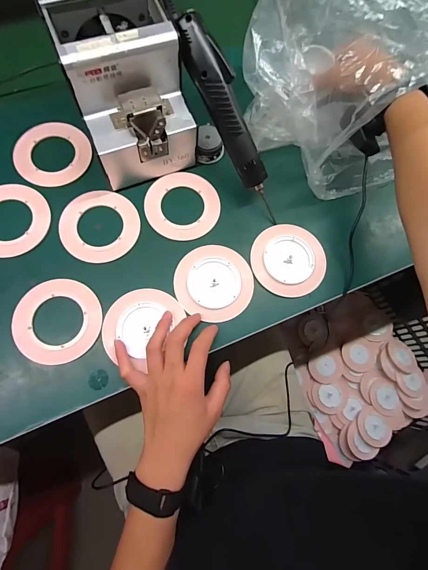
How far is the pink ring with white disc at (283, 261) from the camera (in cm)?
42.6
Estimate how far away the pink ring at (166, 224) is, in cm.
43.7
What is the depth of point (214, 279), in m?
0.404
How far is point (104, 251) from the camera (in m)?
0.415
